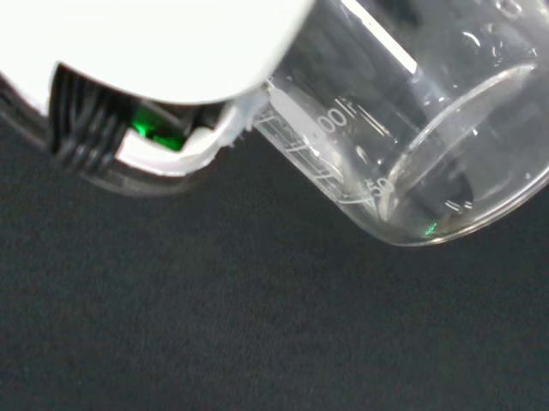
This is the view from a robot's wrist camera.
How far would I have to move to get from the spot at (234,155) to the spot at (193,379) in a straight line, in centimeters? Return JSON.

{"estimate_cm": 11.4}

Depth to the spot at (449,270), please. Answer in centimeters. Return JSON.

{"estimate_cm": 26.5}

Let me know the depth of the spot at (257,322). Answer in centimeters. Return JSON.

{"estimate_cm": 26.2}

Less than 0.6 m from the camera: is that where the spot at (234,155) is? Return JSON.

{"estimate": true}

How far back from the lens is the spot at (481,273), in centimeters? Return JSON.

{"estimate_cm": 26.6}

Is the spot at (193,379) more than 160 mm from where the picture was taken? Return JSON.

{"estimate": true}

